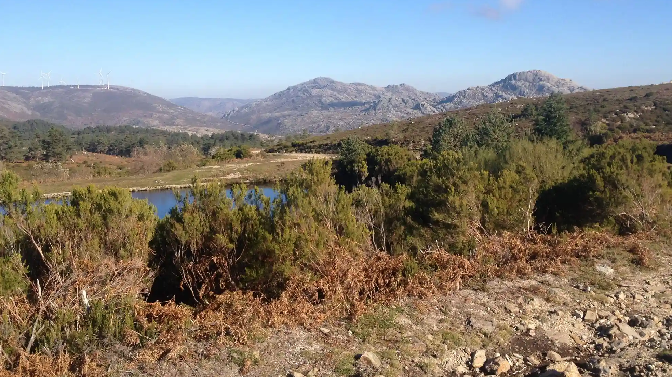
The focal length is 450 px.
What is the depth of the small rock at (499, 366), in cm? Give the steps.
Edges: (483, 365), (511, 365)
Physical span ≈ 34.7 cm
Span in the image = 511 − 483 = 28 px
Depth = focal length × physical span / span in the image = 450 × 34.7 / 28 = 557.7 cm
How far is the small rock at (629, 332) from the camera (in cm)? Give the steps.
Edges: (616, 323), (641, 338)
Physical span ≈ 41.8 cm
Span in the image = √((641 − 616)² + (338 − 323)²) = 29 px
Depth = focal length × physical span / span in the image = 450 × 41.8 / 29 = 648.6 cm
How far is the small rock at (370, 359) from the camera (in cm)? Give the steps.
Edges: (359, 358), (380, 364)
Physical span ≈ 27.6 cm
Span in the image = √((380 − 359)² + (364 − 358)²) = 22 px
Depth = focal length × physical span / span in the image = 450 × 27.6 / 22 = 564.5 cm
